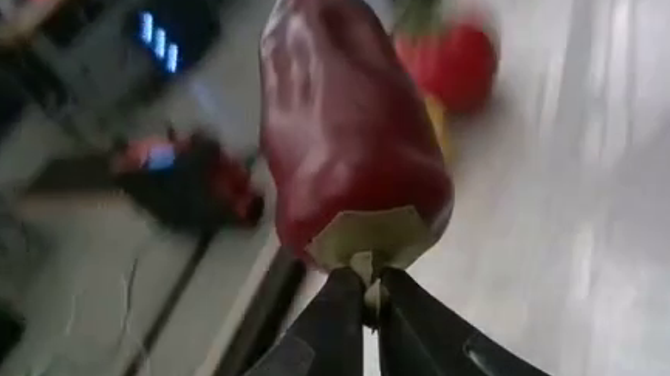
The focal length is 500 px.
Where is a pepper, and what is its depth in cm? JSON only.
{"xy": [348, 116], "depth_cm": 10.7}
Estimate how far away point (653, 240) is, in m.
0.218
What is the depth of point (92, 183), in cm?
287.3
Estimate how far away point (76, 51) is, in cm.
301.8
